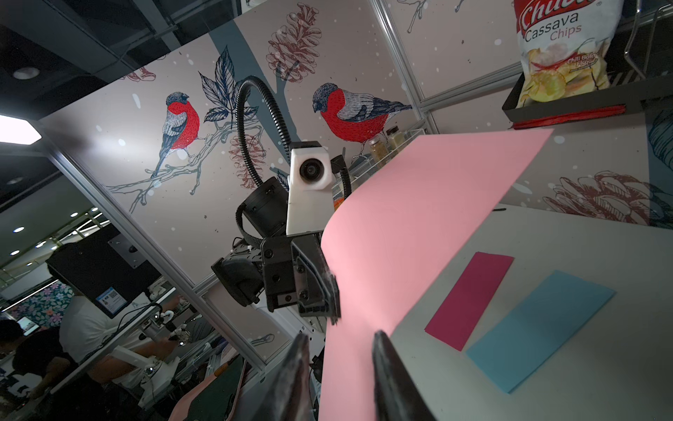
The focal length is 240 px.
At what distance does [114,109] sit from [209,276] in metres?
0.512

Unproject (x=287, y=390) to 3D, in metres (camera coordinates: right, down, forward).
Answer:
(-0.014, 0.047, 0.066)

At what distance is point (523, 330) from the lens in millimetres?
511

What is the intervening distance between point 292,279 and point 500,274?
659 millimetres

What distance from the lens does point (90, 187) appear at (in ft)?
2.034

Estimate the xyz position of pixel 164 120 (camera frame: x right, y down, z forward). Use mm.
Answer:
(-503, -236, 686)

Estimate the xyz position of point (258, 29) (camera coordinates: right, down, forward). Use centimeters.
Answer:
(-24.7, -51.6, 73.4)

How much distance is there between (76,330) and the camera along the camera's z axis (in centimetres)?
107.6

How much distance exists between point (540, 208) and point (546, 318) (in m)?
0.414

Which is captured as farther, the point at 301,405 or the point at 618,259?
the point at 618,259

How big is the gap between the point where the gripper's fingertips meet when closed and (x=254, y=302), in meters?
0.503

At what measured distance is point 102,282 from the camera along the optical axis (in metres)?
0.726

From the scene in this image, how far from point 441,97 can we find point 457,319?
66.2cm

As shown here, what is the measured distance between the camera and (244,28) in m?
0.722

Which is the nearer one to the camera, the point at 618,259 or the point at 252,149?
the point at 618,259

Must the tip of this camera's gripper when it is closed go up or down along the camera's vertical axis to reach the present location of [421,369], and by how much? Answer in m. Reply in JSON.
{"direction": "down", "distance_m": 0.308}

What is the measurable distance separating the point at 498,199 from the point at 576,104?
500mm

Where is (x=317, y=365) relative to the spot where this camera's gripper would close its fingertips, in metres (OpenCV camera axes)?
(-0.051, 0.288, 0.452)

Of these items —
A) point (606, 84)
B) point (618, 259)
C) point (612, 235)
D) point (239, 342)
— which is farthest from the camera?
point (239, 342)

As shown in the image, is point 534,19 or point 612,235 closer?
point 534,19

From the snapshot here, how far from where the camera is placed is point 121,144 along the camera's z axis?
0.656m

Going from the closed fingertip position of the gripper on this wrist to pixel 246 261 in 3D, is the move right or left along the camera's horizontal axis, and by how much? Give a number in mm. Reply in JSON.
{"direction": "left", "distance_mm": 173}

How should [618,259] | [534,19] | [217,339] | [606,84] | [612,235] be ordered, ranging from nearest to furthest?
[606,84] → [534,19] → [618,259] → [612,235] → [217,339]

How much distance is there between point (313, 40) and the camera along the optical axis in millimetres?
788

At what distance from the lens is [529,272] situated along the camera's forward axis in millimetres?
606

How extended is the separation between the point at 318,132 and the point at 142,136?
520 millimetres

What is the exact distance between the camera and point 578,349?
439mm
